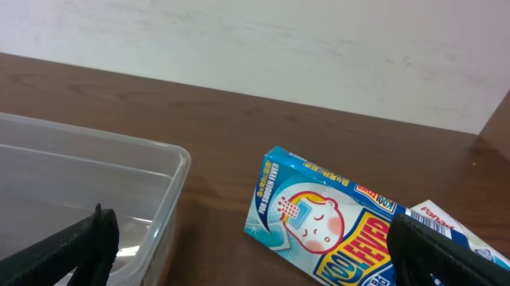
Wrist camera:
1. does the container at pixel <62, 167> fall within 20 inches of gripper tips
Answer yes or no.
yes
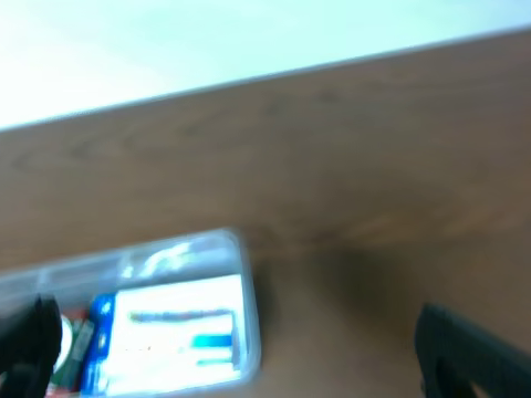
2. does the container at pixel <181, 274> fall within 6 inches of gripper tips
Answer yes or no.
no
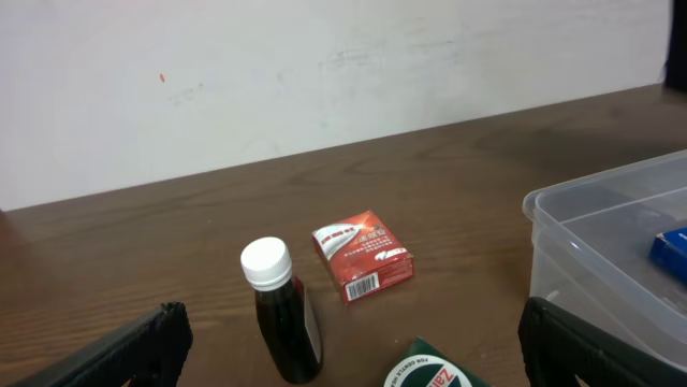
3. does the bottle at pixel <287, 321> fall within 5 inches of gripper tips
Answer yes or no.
no
